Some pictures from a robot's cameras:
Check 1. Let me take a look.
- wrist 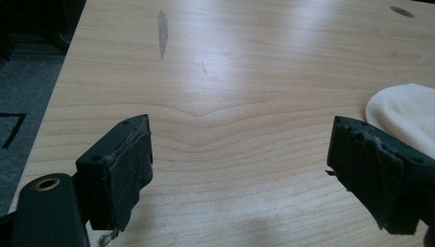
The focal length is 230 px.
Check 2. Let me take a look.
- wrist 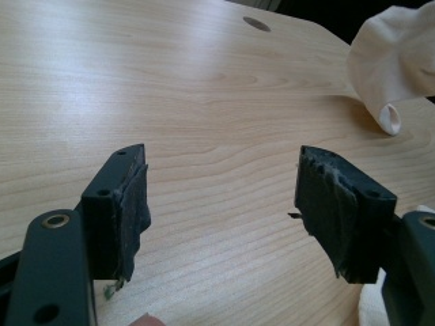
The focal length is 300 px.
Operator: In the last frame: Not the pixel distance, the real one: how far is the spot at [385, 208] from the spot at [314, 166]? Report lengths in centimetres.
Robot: 2.6
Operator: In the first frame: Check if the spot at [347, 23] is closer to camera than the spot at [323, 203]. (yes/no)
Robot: no
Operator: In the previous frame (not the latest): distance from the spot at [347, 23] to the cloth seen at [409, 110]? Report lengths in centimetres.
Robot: 18.9
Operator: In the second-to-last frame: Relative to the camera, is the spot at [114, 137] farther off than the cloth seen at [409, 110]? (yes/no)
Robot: no
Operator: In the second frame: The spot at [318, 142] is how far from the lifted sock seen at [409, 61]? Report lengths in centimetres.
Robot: 10.9
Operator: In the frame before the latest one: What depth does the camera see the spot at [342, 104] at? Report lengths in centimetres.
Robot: 20.1
